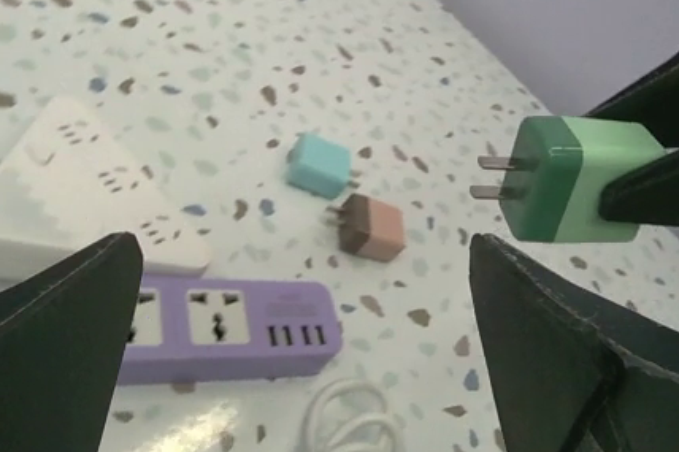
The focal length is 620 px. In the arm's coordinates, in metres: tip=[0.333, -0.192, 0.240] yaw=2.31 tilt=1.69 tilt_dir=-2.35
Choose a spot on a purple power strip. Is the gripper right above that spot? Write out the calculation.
Purple power strip: at (202, 330)
Going straight down, the gripper lands: below the picture
Offset right in the picture: about 0.017 m
Offset up in the picture: about 0.094 m
Picture right, in the arm's axes = (cos(yaw), sin(yaw)) = (cos(2.31), sin(2.31)) = (-0.674, 0.739)
Picture up, in the arm's axes = (-sin(yaw), cos(yaw)) = (-0.739, -0.674)
Move = offset right * picture right + offset up * picture up = 0.017 * (-0.674, 0.739) + 0.094 * (-0.739, -0.674) = (-0.081, -0.051) m
New position = tip + move = (0.333, -0.192) + (-0.081, -0.051) = (0.252, -0.243) m
Length of the move = sqrt((-0.081)^2 + (-0.051)^2) = 0.096 m
Lined up (within 0.02 m)? 0.096 >= 0.02, so no
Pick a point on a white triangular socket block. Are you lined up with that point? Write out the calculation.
White triangular socket block: at (67, 187)
Going straight down, the gripper lands: below the picture
Offset right in the picture: about -0.075 m
Offset up in the picture: about 0.151 m
Picture right, in the arm's axes = (cos(yaw), sin(yaw)) = (cos(2.31), sin(2.31)) = (-0.674, 0.739)
Picture up, in the arm's axes = (-sin(yaw), cos(yaw)) = (-0.739, -0.674)
Move = offset right * picture right + offset up * picture up = -0.075 * (-0.674, 0.739) + 0.151 * (-0.739, -0.674) = (-0.061, -0.157) m
New position = tip + move = (0.333, -0.192) + (-0.061, -0.157) = (0.272, -0.349) m
Length of the move = sqrt((-0.061)^2 + (-0.157)^2) = 0.168 m
Lined up (within 0.02 m)? 0.168 >= 0.02, so no
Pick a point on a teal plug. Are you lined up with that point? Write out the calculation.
Teal plug: at (318, 160)
Going straight down, the gripper lands: below the picture
Offset right in the picture: about 0.082 m
Offset up in the picture: about 0.261 m
Picture right, in the arm's axes = (cos(yaw), sin(yaw)) = (cos(2.31), sin(2.31)) = (-0.674, 0.739)
Picture up, in the arm's axes = (-sin(yaw), cos(yaw)) = (-0.739, -0.674)
Move = offset right * picture right + offset up * picture up = 0.082 * (-0.674, 0.739) + 0.261 * (-0.739, -0.674) = (-0.248, -0.115) m
New position = tip + move = (0.333, -0.192) + (-0.248, -0.115) = (0.085, -0.307) m
Length of the move = sqrt((-0.248)^2 + (-0.115)^2) = 0.273 m
Lined up (within 0.02 m)? 0.273 >= 0.02, so no
